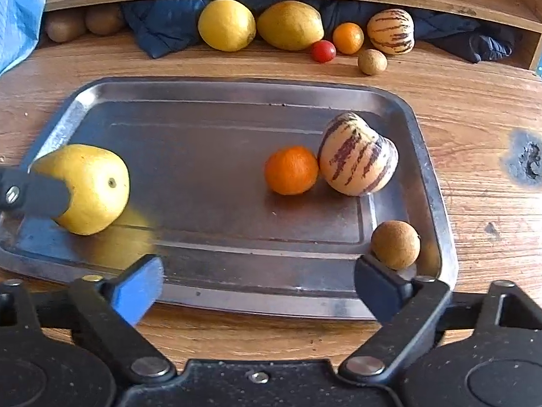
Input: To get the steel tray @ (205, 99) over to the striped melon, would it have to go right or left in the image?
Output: Right
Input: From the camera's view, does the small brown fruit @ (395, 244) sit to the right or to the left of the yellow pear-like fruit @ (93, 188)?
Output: Right
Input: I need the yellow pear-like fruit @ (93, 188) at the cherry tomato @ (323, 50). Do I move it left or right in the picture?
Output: Right
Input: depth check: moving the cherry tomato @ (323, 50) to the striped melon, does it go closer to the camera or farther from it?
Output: Closer
